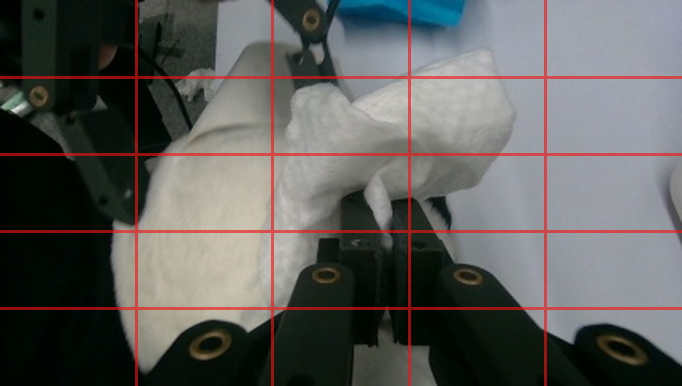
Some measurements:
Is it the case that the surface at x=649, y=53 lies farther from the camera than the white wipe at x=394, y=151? yep
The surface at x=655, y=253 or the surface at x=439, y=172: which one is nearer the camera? the surface at x=439, y=172
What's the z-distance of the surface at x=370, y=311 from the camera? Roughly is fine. 0.08 m
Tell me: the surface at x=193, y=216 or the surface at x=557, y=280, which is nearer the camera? the surface at x=193, y=216
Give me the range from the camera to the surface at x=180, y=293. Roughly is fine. 0.11 m
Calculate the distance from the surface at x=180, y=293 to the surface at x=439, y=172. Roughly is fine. 0.09 m
